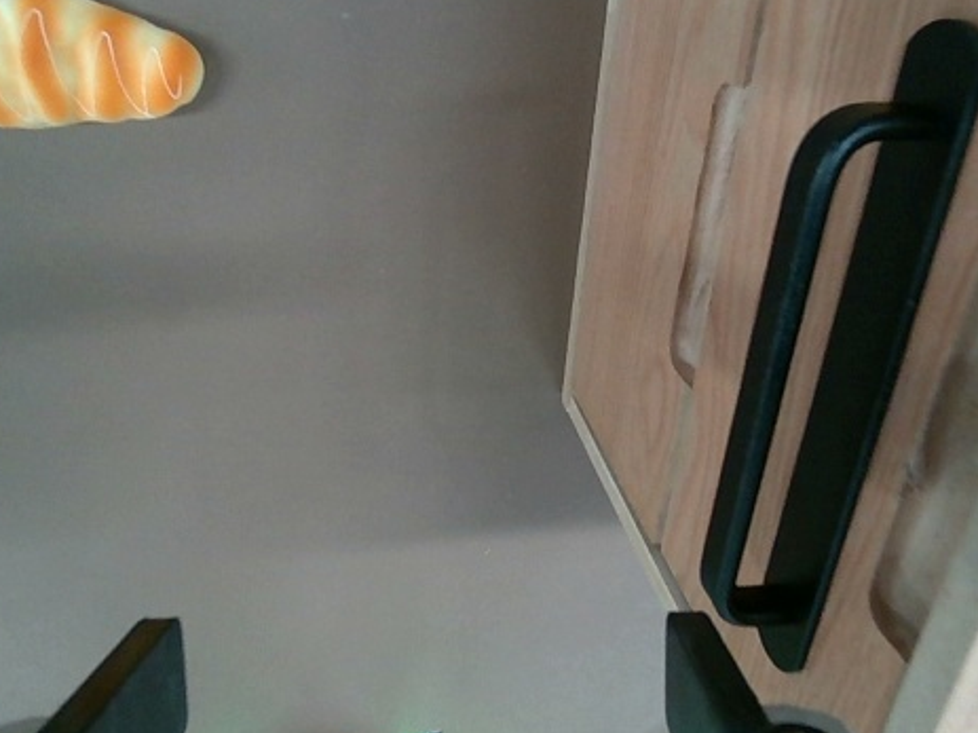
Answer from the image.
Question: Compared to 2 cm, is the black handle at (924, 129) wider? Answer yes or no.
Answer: yes

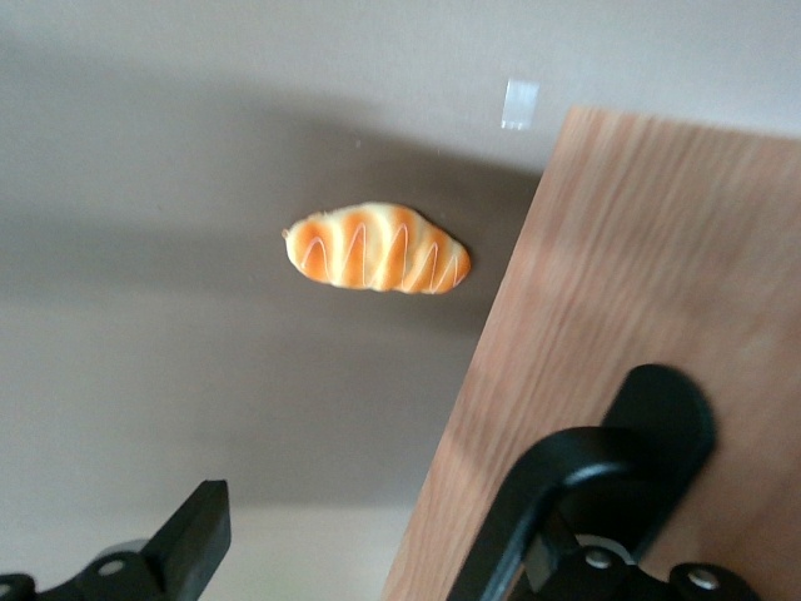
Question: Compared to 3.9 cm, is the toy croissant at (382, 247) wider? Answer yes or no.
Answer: yes

